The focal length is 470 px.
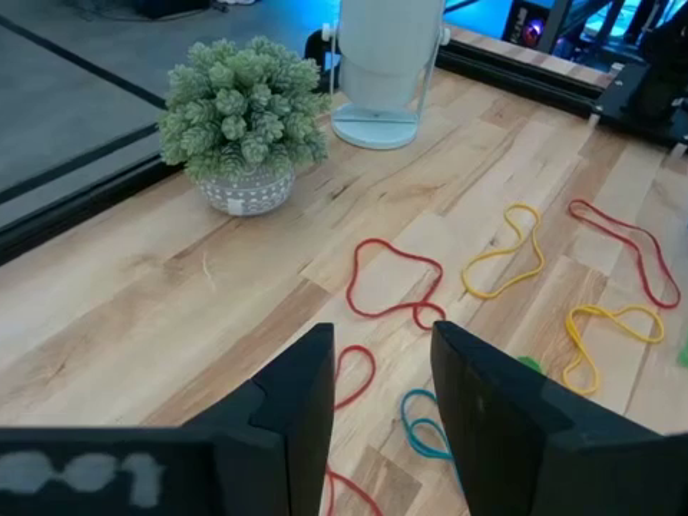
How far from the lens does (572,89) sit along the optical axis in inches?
26.00

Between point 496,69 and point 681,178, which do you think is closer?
point 681,178

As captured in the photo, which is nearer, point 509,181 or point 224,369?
point 224,369

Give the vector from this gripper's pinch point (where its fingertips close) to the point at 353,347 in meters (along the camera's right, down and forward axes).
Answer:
(-0.004, 0.046, 0.232)

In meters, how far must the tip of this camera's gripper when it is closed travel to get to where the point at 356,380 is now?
0.22

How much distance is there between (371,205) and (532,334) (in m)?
0.19

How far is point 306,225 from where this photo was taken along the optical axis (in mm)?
434

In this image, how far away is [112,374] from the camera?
1.025 ft

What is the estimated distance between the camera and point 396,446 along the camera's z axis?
0.29 m

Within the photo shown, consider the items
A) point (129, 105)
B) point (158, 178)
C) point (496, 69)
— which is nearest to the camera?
point (158, 178)

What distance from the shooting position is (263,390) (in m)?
0.07

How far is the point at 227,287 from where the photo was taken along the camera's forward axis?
0.38 m

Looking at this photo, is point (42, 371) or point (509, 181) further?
point (509, 181)

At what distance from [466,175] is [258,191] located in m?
0.24

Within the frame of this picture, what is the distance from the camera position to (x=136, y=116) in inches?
84.22

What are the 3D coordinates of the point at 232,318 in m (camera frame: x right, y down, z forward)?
(-0.084, 0.046, 0.353)

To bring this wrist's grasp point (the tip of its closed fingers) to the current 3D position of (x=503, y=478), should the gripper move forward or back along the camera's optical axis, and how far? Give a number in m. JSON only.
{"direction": "back", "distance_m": 0.039}

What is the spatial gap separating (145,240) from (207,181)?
76 mm

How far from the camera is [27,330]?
1.093 ft

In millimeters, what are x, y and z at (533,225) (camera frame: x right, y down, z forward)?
(188, -32, 458)

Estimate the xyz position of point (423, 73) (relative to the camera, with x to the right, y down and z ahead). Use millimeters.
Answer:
(89, -207, 521)

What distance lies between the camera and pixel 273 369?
0.08m

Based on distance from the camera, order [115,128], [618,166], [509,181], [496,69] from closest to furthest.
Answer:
[509,181] < [618,166] < [496,69] < [115,128]

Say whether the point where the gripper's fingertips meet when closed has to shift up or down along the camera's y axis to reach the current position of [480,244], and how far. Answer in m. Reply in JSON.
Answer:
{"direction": "up", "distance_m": 0.033}

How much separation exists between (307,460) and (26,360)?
32.7 cm

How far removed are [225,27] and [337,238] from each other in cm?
303.6

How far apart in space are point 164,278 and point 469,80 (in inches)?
21.06
